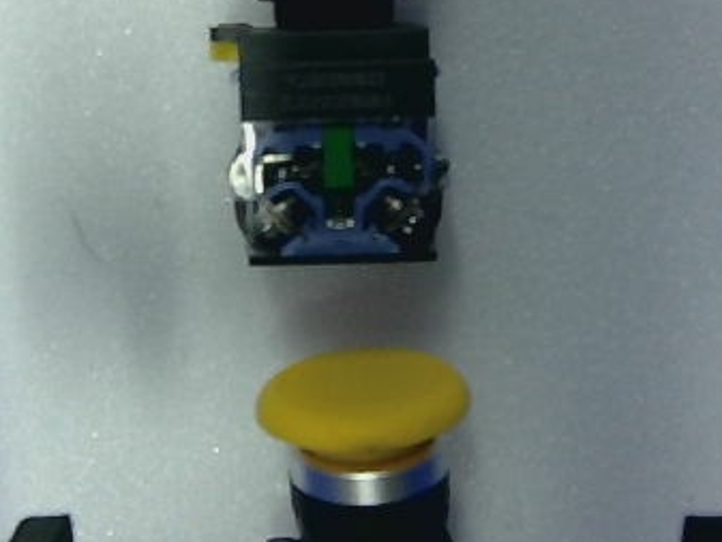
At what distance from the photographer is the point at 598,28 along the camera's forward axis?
0.625 feet

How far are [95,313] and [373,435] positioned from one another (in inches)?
2.51

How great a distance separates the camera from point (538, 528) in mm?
213

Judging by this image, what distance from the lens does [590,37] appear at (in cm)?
19.1

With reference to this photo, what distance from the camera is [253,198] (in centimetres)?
16.8

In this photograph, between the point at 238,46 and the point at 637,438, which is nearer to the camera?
the point at 238,46

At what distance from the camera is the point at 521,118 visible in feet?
0.638

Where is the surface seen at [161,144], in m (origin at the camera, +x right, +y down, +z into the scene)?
(-0.039, -0.025, 0.193)

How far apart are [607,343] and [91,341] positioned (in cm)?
10.4

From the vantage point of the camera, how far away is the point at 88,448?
0.673ft

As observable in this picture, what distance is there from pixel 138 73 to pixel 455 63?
62mm

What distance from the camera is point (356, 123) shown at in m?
0.164

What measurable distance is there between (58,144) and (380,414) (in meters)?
0.081

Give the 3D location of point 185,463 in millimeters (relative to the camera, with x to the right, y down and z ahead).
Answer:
(-36, 39, 207)

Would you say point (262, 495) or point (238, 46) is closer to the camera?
point (238, 46)

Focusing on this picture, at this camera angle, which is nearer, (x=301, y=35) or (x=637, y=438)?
(x=301, y=35)

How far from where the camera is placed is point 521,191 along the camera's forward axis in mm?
197

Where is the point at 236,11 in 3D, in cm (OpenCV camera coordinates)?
(-2.4, -5.0, 18.8)

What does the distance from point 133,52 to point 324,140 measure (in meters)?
0.050

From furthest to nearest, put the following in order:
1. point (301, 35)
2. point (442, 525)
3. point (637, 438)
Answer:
point (637, 438)
point (442, 525)
point (301, 35)

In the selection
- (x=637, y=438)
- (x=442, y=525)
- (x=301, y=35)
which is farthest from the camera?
(x=637, y=438)

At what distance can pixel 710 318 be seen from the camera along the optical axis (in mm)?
203

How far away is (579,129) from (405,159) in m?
0.046
